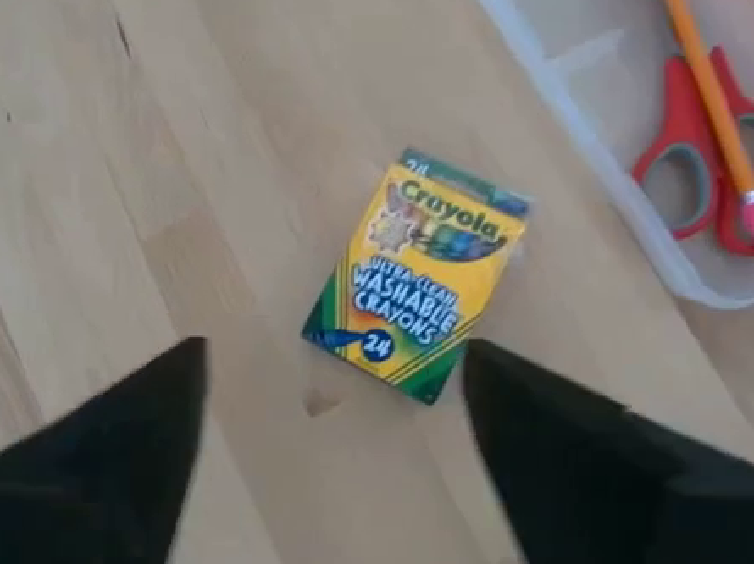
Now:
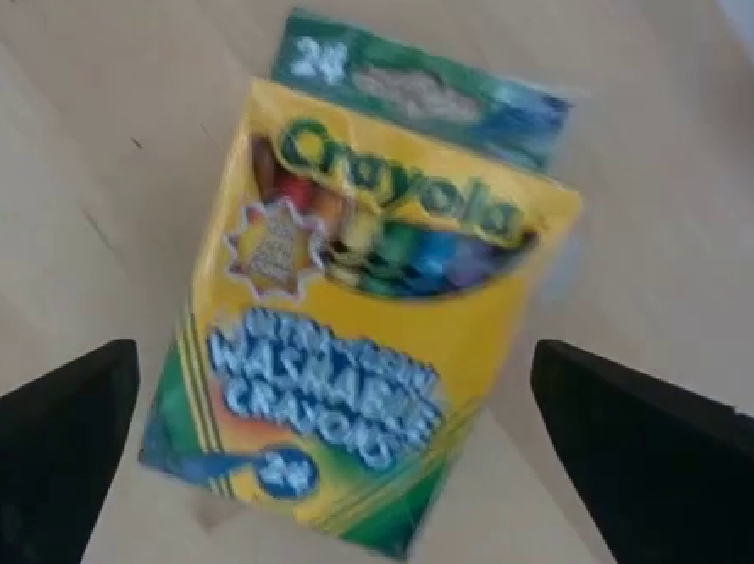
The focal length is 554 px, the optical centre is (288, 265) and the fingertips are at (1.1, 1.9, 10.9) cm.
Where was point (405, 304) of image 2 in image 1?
[446, 261]
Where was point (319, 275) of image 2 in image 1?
[408, 244]
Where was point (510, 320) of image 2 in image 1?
[494, 276]
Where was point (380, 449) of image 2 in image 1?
[426, 334]
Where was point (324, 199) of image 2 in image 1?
[415, 212]
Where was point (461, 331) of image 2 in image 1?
[471, 277]
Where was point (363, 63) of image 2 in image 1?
[436, 173]
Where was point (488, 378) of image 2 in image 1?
[482, 303]
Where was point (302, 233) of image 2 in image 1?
[404, 225]
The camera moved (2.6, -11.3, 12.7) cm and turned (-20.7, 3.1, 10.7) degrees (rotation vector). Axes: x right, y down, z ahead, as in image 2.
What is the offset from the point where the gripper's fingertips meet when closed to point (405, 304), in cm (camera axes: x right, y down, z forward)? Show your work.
In image 1: (446, 261)
Lens distortion: small
Corrected for the turn = (446, 261) rotated by (20.7, -3.1, -10.7) degrees = (402, 24)
Shift in y = 24 - 304 = -280 px
Pixels from centre = 24 - 265 = -241 px
Depth = (focal length * move down - pixels from centre * move ahead) / shift = (554 * (-11.3) - (-241) * 12.7) / (-280) = (-6260.2 - (-3060.7)) / (-280) = -3199.5 / (-280) = 11.4 cm
Right of the camera = (x - centre x) * depth / focal length = (405 - 288) * 11.4 / 554 = 2.4 cm
Down from the camera = (y - centre y) * depth / focal length = (304 - 265) * 11.4 / 554 = 0.8 cm
From the fingertips = (right, down, depth) - fingertips = (2.4, 0.8, 11.4) - (1.1, 1.9, 10.9) = (1.3, -1.1, 0.5) cm
Between the fingers? maybe
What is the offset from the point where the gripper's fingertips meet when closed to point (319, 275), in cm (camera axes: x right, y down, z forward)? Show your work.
In image 1: (408, 244)
Lens distortion: small
Corrected for the turn = (408, 244) rotated by (20.7, -3.1, -10.7) degrees = (360, 12)
Shift in y = 12 - 275 = -263 px
Pixels from centre = 12 - 265 = -253 px
Depth = (focal length * move down - pixels from centre * move ahead) / shift = (554 * (-11.3) - (-253) * 12.7) / (-263) = (-6260.2 - (-3213.1)) / (-263) = -3047.1 / (-263) = 11.6 cm
Right of the camera = (x - centre x) * depth / focal length = (319 - 288) * 11.6 / 554 = 0.6 cm
Down from the camera = (y - centre y) * depth / focal length = (275 - 265) * 11.6 / 554 = 0.2 cm
From the fingertips = (right, down, depth) - fingertips = (0.6, 0.2, 11.6) - (1.1, 1.9, 10.9) = (-0.5, -1.7, 0.7) cm
Between the fingers? maybe
